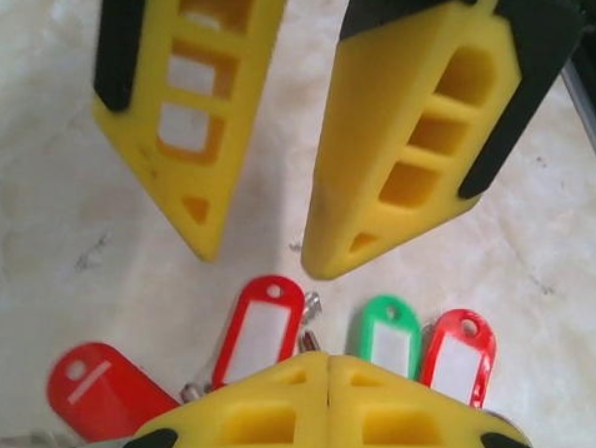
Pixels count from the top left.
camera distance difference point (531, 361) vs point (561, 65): 83 millimeters
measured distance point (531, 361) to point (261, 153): 131 millimeters
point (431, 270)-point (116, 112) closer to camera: Point (116, 112)
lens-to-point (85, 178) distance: 193 millimeters
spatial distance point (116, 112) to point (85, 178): 125 millimeters
